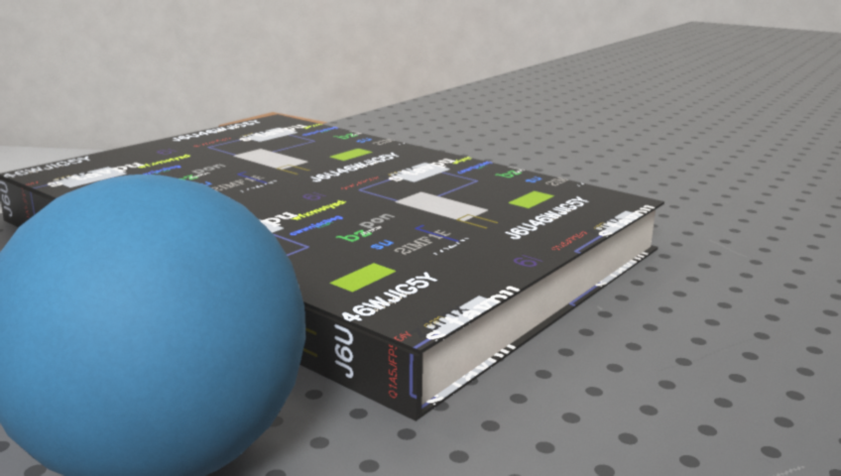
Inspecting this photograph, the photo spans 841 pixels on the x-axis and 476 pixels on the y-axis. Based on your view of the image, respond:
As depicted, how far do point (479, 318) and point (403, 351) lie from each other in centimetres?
2.6

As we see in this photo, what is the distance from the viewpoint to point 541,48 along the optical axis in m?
2.653

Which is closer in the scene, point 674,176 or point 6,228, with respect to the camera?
point 6,228

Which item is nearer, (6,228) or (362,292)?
(362,292)

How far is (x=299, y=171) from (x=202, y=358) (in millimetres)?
163

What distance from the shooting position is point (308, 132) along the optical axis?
33.1cm

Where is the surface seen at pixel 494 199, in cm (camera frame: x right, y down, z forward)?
(2.4, -1.2, 25.3)

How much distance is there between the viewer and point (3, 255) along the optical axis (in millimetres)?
129

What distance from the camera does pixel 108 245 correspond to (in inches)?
4.77

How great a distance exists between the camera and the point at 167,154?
29.6 cm

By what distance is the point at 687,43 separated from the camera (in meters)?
0.749

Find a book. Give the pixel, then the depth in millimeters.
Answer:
[392,243], 217 millimeters

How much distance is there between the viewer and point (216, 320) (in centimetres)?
12.3

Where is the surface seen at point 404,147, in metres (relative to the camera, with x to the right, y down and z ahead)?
(-0.007, -0.036, 0.311)

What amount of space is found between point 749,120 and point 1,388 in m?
0.418

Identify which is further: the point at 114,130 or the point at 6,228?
the point at 114,130

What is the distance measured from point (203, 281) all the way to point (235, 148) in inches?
7.51

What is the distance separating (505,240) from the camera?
0.722 feet
